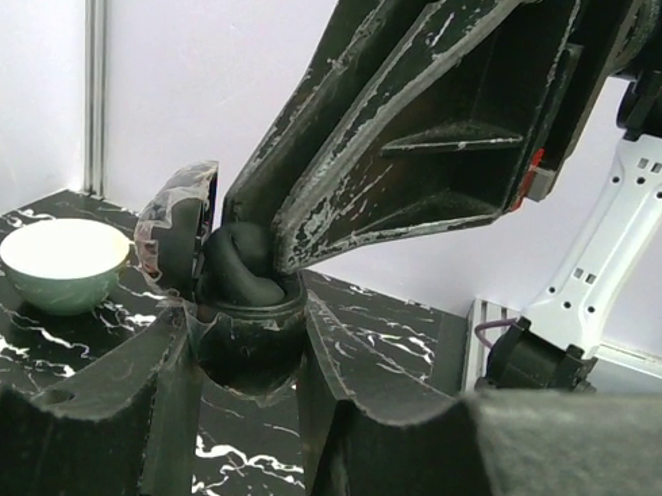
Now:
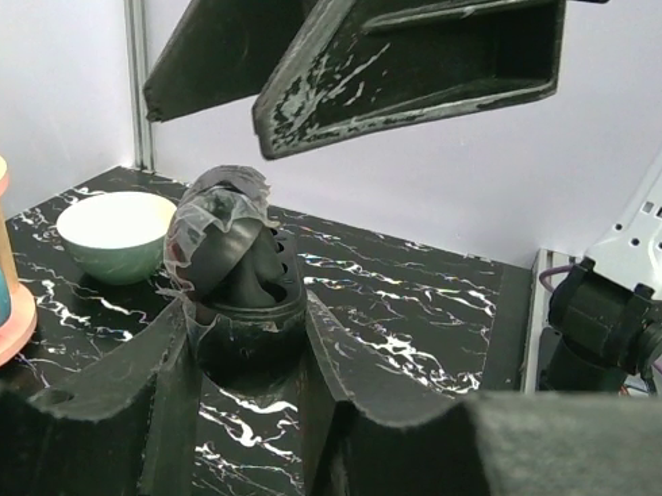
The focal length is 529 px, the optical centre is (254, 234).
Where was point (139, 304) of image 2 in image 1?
[82, 337]
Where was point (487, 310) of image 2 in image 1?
[426, 357]
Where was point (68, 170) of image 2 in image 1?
[12, 191]
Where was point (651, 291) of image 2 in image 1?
[581, 351]
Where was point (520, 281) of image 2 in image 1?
[457, 330]
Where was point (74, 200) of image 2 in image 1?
[18, 223]
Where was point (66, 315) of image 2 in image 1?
[3, 346]
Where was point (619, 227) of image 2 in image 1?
[552, 290]
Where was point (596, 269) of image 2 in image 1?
[532, 329]
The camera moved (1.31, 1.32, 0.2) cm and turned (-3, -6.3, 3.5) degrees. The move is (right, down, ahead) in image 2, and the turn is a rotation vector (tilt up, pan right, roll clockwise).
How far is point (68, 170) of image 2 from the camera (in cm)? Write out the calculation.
Match in image 1: (12, 191)
Lens distortion: small
Without the rotation = (12, 191) rotated by (3, 6.3, -3.5) degrees = (75, 178)
Parallax in y = 178 − 170 = 8 px, too small to triangulate
Depth by eye ≈ 91.3 cm
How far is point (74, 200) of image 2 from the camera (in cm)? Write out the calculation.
Match in image 1: (18, 223)
Lens distortion: small
Without the rotation = (18, 223) rotated by (3, 6.3, -3.5) degrees = (83, 208)
Parallax in x = 83 − 74 = 9 px, too small to triangulate
Depth by eye ≈ 88.3 cm
